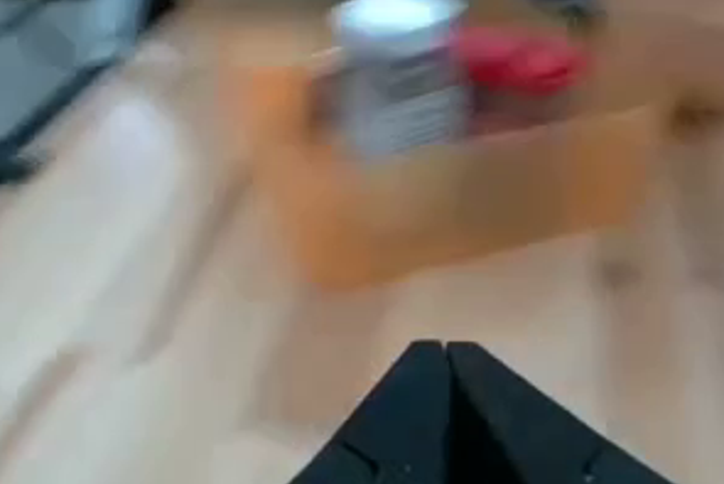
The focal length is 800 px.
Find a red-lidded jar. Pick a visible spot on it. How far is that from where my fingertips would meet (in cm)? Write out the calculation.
Where the fingertips would meet: at (448, 375), depth ≈ 10.9 cm
Red-lidded jar: at (519, 67), depth ≈ 36.1 cm
Forward = object depth - fingertip depth = 36.1 - 10.9 = 25.2 cm
Right of the fingertips ≈ 5.6 cm
Down from the fingertips ≈ -9.6 cm
Distance = √(forward² + right² + down²) = √(25.2² + 5.6² + (-9.6)²) = 27.5 cm
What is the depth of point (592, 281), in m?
0.373
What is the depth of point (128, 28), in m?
0.579
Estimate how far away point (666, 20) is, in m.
0.426
